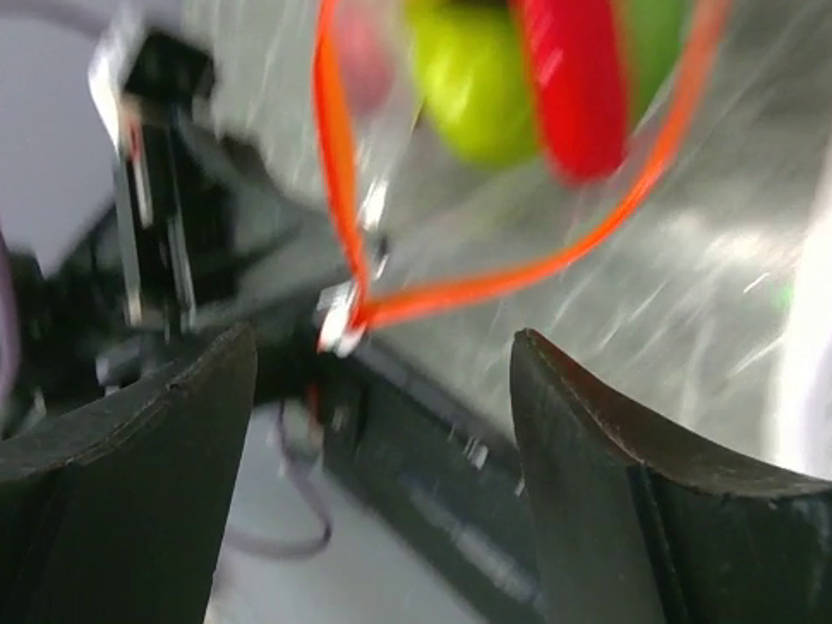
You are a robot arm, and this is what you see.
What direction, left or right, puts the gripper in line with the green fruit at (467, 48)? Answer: Right
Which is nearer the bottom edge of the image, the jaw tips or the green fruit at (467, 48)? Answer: The jaw tips
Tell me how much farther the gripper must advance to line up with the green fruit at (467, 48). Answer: ~139 mm
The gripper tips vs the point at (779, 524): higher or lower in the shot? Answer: Higher
